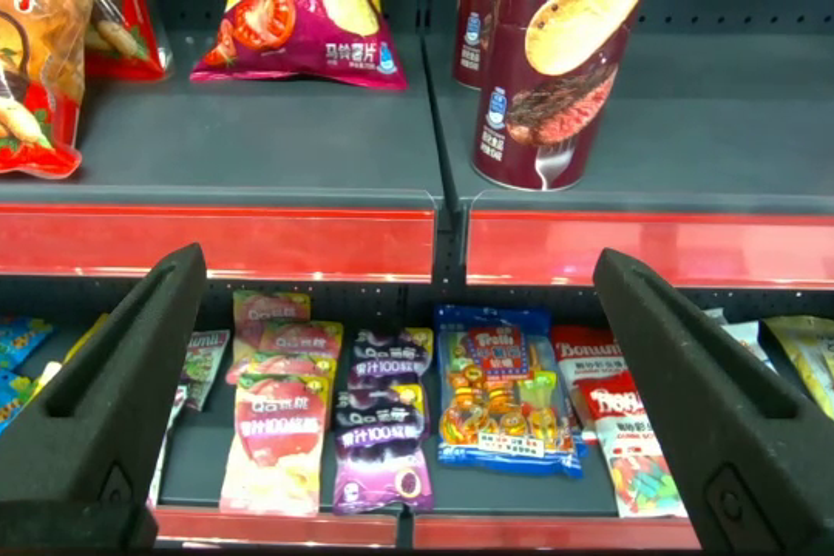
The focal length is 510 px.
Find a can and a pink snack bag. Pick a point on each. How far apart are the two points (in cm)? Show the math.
Can: at (559, 37), depth ≈ 23.2 cm
Pink snack bag: at (284, 37), depth ≈ 36.7 cm
Difference in the image plane ≈ 16.1 cm
Depth difference = 36.7 − 23.2 = 13.5 cm
Distance = √(difference in the image plane² + depth difference²) = √(16.1² + 13.5²) = 21.0 cm
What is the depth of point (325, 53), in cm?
37.5
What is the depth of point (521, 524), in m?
0.544
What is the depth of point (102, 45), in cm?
39.0
